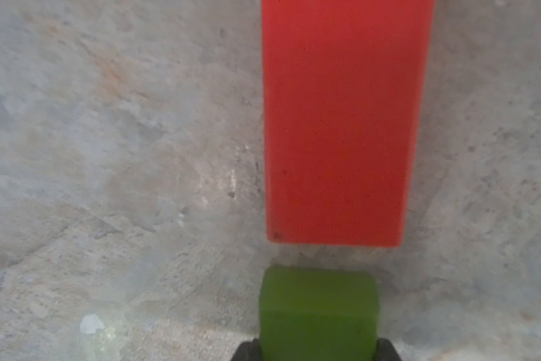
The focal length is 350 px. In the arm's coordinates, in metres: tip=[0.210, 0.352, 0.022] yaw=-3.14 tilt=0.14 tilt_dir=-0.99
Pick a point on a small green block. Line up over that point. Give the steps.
Small green block: pixel (319, 332)
Spot straight below the gripper: (316, 351)
Error right in the image: about 0.001 m
Error up in the image: about 0.011 m
Image right, in the arm's axes = (cos(yaw), sin(yaw)) = (cos(-3.14), sin(-3.14)) = (-1.000, -0.002)
Image up, in the arm's axes = (-sin(yaw), cos(yaw)) = (0.002, -1.000)
Move = error right * image right + error up * image up = 0.001 * (-1.000, -0.002) + 0.011 * (0.002, -1.000) = (-0.001, -0.011) m
New position = tip + move = (0.210, 0.352) + (-0.001, -0.011) = (0.209, 0.341) m
Length of the move = sqrt((-0.001)^2 + (-0.011)^2) = 0.011 m
Lined up before moving (within 0.02 m)? 0.011 < 0.02, so yes
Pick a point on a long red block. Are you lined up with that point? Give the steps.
Long red block: pixel (347, 62)
Spot straight below the gripper: (316, 351)
Error right in the image: about 0.005 m
Error up in the image: about 0.072 m
Image right, in the arm's axes = (cos(yaw), sin(yaw)) = (cos(-3.14), sin(-3.14)) = (-1.000, -0.002)
Image up, in the arm's axes = (-sin(yaw), cos(yaw)) = (0.002, -1.000)
Move = error right * image right + error up * image up = 0.005 * (-1.000, -0.002) + 0.072 * (0.002, -1.000) = (-0.005, -0.072) m
New position = tip + move = (0.210, 0.352) + (-0.005, -0.072) = (0.205, 0.280) m
Length of the move = sqrt((-0.005)^2 + (-0.072)^2) = 0.072 m
Lined up (within 0.02 m)? 0.072 >= 0.02, so no
